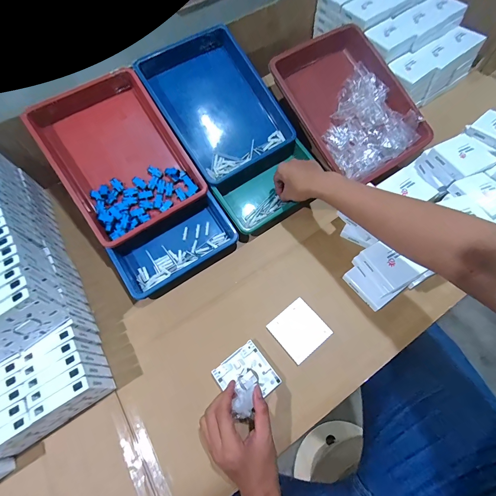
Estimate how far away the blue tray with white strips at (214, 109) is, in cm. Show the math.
Edges: (177, 42), (261, 171)
Actual size ~ 34.4 cm
Size in the image = sqrt((261 - 177)**2 + (171 - 42)**2) = 154 px
Focal length ~ 270 px
Depth = focal length * actual size / size in the image = 270 * 34.4 / 154 = 60.3 cm
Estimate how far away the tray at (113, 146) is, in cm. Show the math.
Edges: (72, 89), (157, 222)
Actual size ~ 32.6 cm
Size in the image = sqrt((157 - 72)**2 + (222 - 89)**2) = 158 px
Depth = focal length * actual size / size in the image = 270 * 32.6 / 158 = 55.7 cm
